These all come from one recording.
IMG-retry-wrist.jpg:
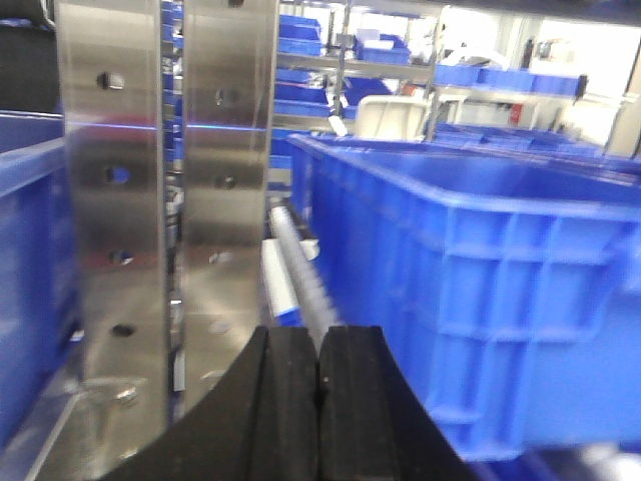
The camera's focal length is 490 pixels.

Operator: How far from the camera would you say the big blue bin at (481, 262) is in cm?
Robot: 27.5
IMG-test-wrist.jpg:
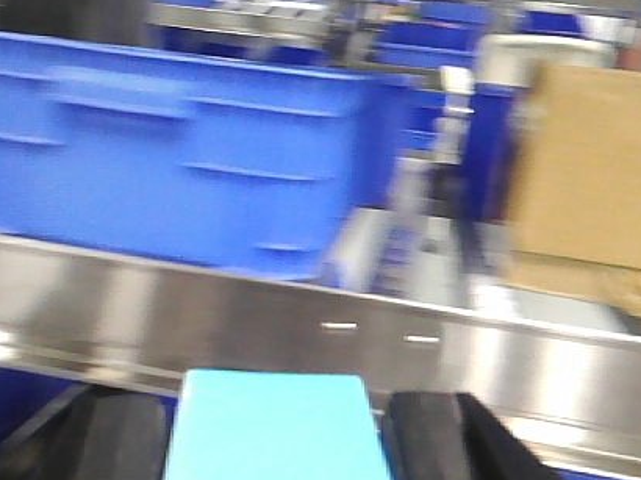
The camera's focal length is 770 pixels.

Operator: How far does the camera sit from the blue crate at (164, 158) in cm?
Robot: 57.3
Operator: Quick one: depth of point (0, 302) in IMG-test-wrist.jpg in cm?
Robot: 60.0
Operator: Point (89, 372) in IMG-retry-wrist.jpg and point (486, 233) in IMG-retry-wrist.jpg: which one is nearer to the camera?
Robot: point (486, 233) in IMG-retry-wrist.jpg
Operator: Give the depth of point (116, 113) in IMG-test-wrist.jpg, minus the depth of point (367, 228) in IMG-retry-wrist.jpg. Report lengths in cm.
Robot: 13.4
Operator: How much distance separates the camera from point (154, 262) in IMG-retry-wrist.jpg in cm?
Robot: 27.2
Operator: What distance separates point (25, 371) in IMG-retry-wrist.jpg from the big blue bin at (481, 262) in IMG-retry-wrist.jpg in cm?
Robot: 28.7
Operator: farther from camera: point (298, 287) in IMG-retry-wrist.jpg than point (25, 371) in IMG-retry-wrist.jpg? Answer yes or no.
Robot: Yes
